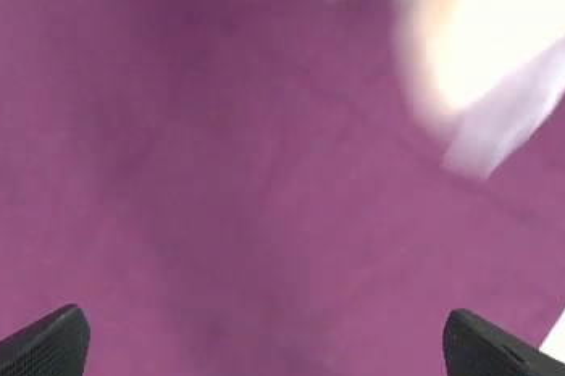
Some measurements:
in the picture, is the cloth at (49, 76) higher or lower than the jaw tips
higher
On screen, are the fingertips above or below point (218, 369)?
above
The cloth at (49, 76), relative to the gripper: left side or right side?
left
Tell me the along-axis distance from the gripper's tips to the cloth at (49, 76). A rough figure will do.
21 cm
